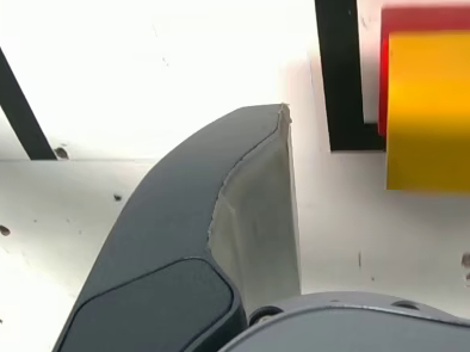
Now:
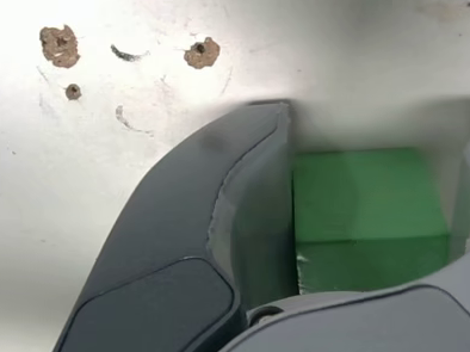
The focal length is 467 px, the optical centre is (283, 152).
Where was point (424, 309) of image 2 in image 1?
on the gripper
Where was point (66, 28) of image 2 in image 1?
out of view
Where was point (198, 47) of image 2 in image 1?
out of view
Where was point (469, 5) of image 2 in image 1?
out of view
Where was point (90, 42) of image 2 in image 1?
out of view
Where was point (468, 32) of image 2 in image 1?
out of view
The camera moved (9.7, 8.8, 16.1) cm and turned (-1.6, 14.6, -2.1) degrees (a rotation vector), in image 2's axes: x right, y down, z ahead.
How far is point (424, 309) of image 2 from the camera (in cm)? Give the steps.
Match in image 1: it moves with the camera, so can't triangulate
Depth ~ 6.0 cm
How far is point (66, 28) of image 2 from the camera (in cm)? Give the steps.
Match in image 1: out of view, so can't triangulate
Depth ~ 12.6 cm
